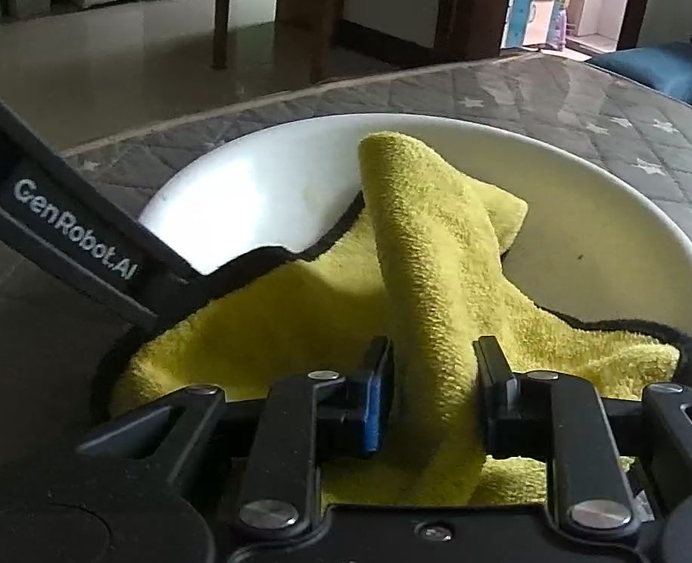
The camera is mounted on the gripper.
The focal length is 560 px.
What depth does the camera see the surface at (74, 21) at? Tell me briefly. Depth: 323.0 cm.
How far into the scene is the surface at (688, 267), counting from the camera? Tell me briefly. Approximately 19.8 cm.
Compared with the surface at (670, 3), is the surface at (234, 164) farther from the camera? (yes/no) no
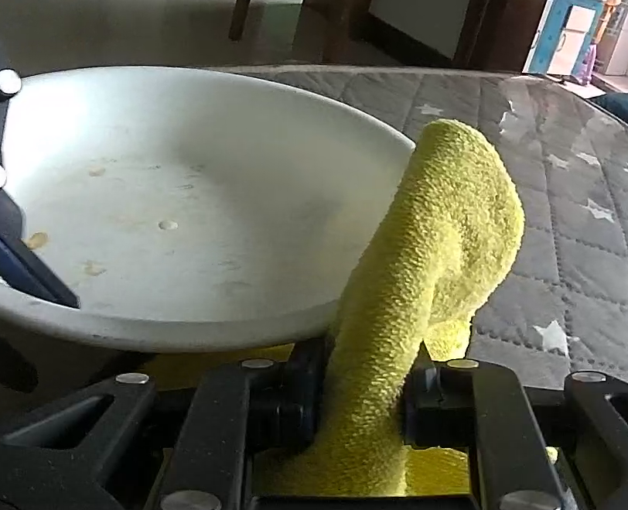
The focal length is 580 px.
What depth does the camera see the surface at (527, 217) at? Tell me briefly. Depth: 33.5 cm.
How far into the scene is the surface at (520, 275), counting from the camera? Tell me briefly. Approximately 27.7 cm.
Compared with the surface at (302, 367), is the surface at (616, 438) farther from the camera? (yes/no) no
